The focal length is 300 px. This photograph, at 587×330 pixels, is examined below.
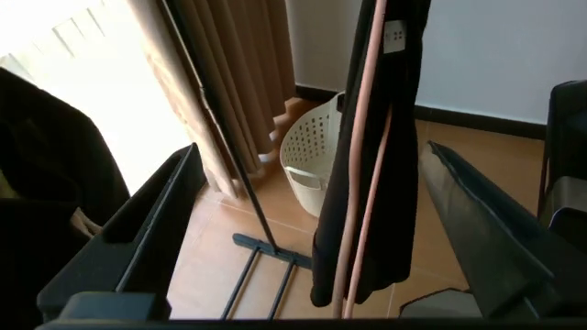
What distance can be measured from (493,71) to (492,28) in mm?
190

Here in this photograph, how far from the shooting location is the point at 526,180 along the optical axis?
1.280 meters

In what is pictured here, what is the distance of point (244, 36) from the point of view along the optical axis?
1052 mm

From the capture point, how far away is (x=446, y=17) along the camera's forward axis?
1.208 metres

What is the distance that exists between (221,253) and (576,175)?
1.218 meters

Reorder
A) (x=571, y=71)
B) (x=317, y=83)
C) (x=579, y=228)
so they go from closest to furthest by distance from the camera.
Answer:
(x=579, y=228), (x=571, y=71), (x=317, y=83)

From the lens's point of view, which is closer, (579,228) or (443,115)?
(579,228)

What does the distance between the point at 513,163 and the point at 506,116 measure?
8.90 inches

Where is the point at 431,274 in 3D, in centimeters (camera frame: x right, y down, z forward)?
(53.0, 41.1, 110.1)

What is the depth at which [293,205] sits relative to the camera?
1413 mm

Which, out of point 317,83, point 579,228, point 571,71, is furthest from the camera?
point 317,83

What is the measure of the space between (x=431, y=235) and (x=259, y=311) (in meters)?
0.749

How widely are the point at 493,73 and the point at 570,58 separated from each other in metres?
0.242

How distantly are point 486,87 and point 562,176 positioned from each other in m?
1.154

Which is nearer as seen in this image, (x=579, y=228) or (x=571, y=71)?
(x=579, y=228)

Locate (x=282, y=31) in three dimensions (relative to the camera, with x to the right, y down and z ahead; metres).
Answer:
(-0.035, -0.578, 1.277)

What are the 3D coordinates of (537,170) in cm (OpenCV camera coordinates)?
(110.2, 2.6, 130.2)

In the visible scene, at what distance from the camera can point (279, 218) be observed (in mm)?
1381

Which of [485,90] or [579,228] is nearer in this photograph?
[579,228]

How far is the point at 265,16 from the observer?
1109 millimetres

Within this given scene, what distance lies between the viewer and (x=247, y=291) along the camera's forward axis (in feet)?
3.872

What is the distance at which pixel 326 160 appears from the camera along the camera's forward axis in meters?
1.396

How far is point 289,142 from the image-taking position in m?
1.266
